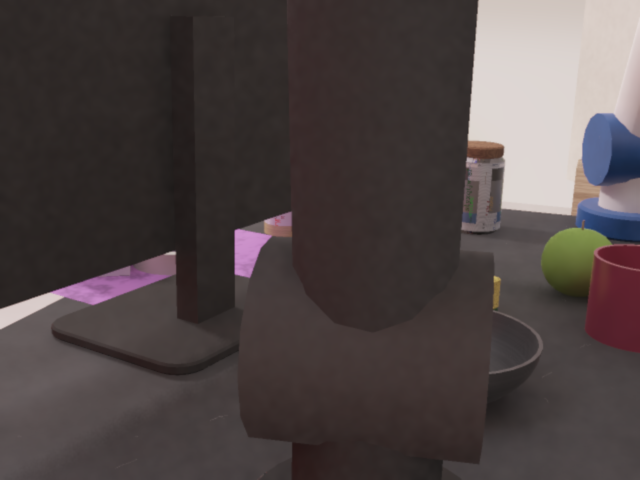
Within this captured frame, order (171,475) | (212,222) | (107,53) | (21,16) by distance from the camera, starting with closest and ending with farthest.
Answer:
(171,475) < (21,16) < (107,53) < (212,222)

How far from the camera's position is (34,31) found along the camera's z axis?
570mm

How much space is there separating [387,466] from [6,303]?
337 millimetres

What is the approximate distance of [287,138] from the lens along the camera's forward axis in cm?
86.1

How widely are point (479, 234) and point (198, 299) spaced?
0.498 meters

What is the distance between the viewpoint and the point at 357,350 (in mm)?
356

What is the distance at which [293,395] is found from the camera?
14.36 inches

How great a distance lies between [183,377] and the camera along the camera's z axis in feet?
2.151

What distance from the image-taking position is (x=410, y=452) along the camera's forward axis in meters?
0.378

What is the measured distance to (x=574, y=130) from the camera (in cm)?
595.7

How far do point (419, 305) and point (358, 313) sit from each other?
0.027 m

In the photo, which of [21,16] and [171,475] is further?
[21,16]

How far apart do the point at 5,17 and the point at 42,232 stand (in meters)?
0.155

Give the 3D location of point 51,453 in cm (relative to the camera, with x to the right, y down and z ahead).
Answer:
(-17.8, 14.2, 54.0)

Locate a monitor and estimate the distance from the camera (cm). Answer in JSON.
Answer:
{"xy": [141, 163], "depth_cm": 68.2}

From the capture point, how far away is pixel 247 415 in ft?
1.232

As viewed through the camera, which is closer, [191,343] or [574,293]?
[191,343]

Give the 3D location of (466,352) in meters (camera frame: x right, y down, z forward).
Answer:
(0.063, 0.048, 0.348)
